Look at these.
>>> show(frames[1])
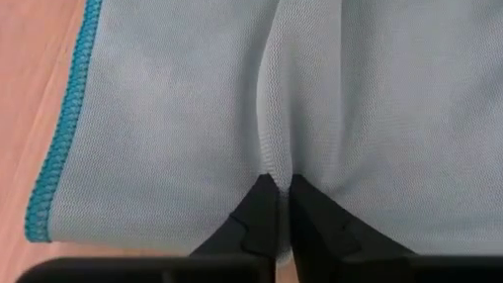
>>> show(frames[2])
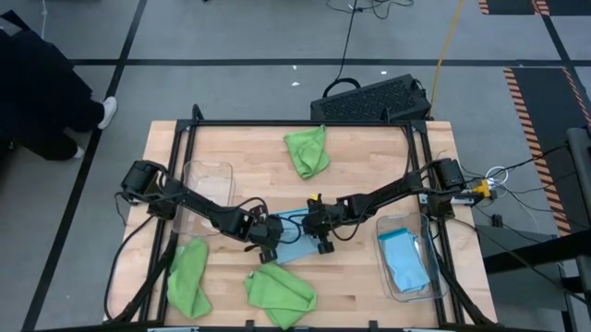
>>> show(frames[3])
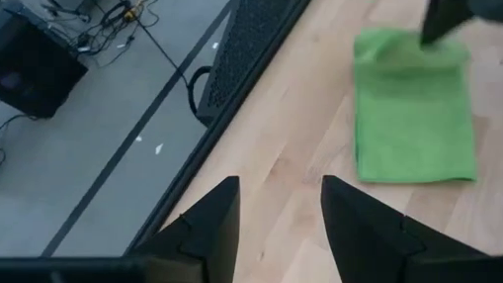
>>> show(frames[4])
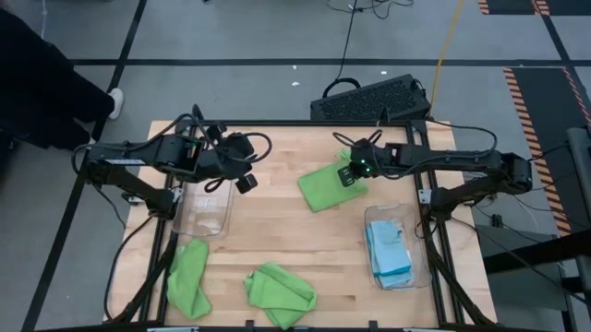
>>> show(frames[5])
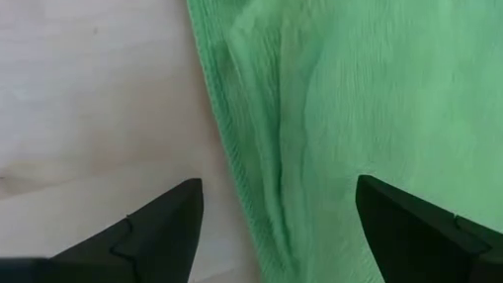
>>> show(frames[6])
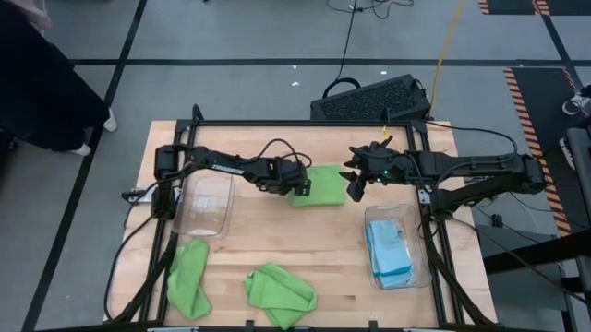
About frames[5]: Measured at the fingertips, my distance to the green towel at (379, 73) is 54 millimeters.
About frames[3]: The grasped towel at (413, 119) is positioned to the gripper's right.
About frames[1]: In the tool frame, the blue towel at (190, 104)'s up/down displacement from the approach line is 27 millimeters up.
